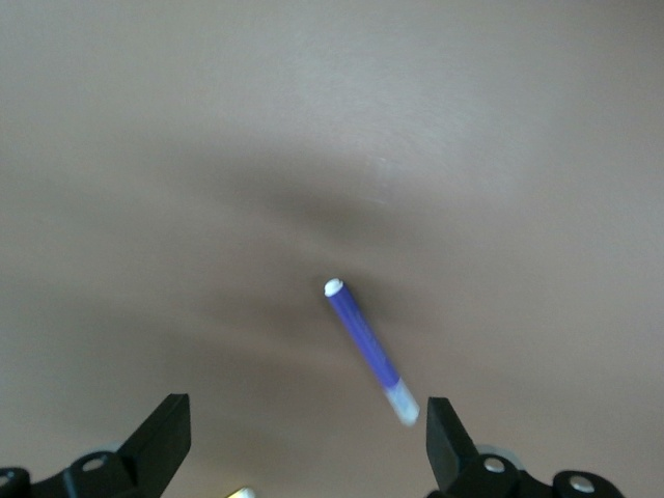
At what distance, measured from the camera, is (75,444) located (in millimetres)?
352

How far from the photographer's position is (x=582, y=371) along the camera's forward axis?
314mm

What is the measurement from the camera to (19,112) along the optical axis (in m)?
0.272

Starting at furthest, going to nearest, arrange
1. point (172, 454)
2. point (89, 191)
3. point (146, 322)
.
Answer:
point (146, 322), point (89, 191), point (172, 454)

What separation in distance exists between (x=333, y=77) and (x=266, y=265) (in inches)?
5.42

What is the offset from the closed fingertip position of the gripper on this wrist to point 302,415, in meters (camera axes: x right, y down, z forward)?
(-0.017, 0.073, 0.170)

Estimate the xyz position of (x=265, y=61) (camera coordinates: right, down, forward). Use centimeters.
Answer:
(-4.5, -12.3, 25.7)

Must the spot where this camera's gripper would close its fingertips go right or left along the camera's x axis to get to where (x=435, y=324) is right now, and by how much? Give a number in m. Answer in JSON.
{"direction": "right", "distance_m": 0.087}

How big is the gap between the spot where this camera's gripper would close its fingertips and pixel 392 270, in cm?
14.9

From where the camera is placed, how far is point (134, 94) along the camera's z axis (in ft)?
0.873

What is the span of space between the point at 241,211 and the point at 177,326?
0.354 ft

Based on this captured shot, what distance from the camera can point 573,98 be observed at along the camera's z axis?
10.10 inches

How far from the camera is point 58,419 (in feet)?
1.132

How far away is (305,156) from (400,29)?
9.9 cm

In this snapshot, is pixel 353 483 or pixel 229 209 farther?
pixel 353 483

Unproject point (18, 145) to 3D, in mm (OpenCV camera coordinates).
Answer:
(-221, -75, 278)

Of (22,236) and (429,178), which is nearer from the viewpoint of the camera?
(429,178)

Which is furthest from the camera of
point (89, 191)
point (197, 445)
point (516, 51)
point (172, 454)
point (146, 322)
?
point (197, 445)

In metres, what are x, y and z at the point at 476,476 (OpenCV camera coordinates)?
(0.035, 0.056, 0.100)

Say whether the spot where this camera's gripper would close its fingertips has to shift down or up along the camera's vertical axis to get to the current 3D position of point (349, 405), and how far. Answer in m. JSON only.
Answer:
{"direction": "down", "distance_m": 0.062}

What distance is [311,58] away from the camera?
0.256 m

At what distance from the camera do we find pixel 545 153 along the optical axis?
267 millimetres

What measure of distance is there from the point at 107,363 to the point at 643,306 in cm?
42.0

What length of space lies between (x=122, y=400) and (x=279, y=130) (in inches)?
10.24

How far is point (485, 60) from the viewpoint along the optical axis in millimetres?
252

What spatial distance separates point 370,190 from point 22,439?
0.372 metres

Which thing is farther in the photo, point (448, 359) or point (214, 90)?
point (448, 359)
